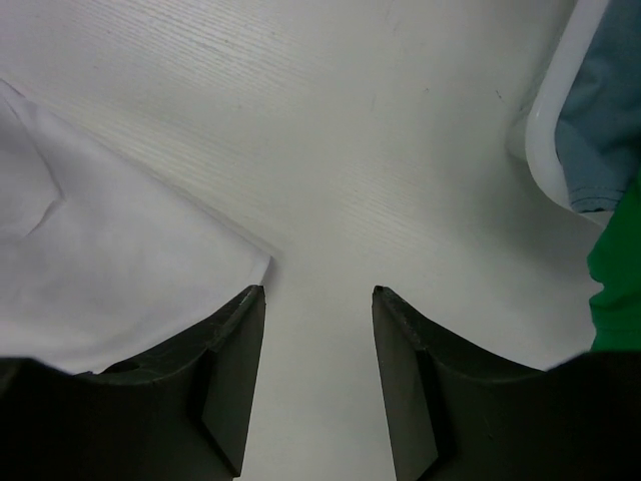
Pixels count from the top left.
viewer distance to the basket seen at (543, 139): 0.188 meters
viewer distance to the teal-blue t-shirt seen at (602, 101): 0.191 meters
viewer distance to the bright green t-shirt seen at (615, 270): 0.174 meters
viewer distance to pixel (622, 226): 0.167 meters
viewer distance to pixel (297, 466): 0.324 meters
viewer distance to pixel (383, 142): 0.288 meters
